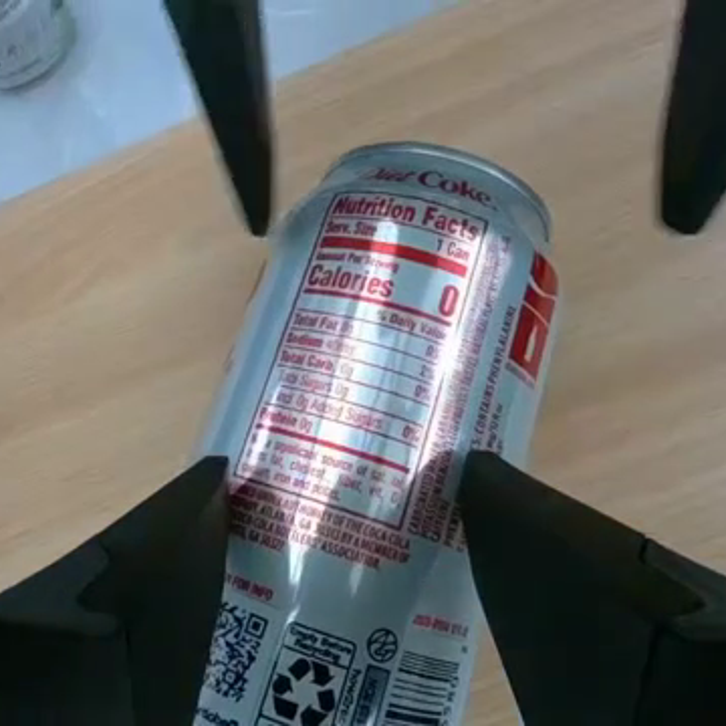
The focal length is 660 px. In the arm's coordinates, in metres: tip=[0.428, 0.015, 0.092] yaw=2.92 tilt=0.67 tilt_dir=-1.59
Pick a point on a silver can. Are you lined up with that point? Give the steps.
Silver can: pixel (390, 355)
Where the gripper would land if it went straight down: (342, 483)
Gap right in the picture ≈ 0.009 m
Gap up in the picture ≈ 0.019 m
Picture right, in the arm's axes = (cos(yaw), sin(yaw)) = (cos(2.92), sin(2.92)) = (-0.976, 0.220)
Picture up, in the arm's axes = (-sin(yaw), cos(yaw)) = (-0.220, -0.976)
Move = gap right × picture right + gap up × picture up = 0.009 × (-0.976, 0.220) + 0.019 × (-0.220, -0.976) = (-0.013, -0.017) m
New position = tip + move = (0.428, 0.015) + (-0.013, -0.017) = (0.415, -0.002) m
Length of the move = √((-0.013)² + (-0.017)²) = 0.021 m
Lined up (within 0.02 m)? 0.021 ≥ 0.02, so no
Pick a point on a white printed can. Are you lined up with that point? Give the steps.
White printed can: pixel (5, 39)
Where the gripper would land if it went straight down: (342, 483)
Gap right in the picture ≈ -0.134 m
Gap up in the picture ≈ 0.186 m
Picture right, in the arm's axes = (cos(yaw), sin(yaw)) = (cos(2.92), sin(2.92)) = (-0.976, 0.220)
Picture up, in the arm's axes = (-sin(yaw), cos(yaw)) = (-0.220, -0.976)
Move = gap right × picture right + gap up × picture up = -0.134 × (-0.976, 0.220) + 0.186 × (-0.220, -0.976) = (0.090, -0.211) m
New position = tip + move = (0.428, 0.015) + (0.090, -0.211) = (0.518, -0.196) m
Length of the move = √(0.090² + (-0.211)²) = 0.229 m
Lined up (within 0.02 m)? 0.229 ≥ 0.02, so no
